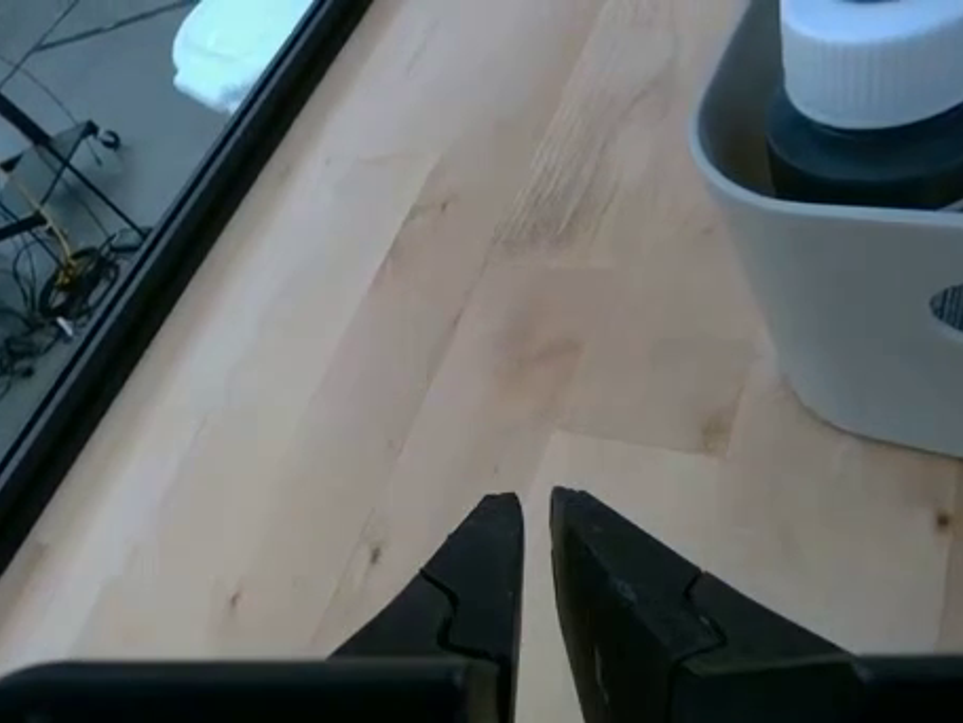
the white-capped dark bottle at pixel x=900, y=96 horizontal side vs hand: right
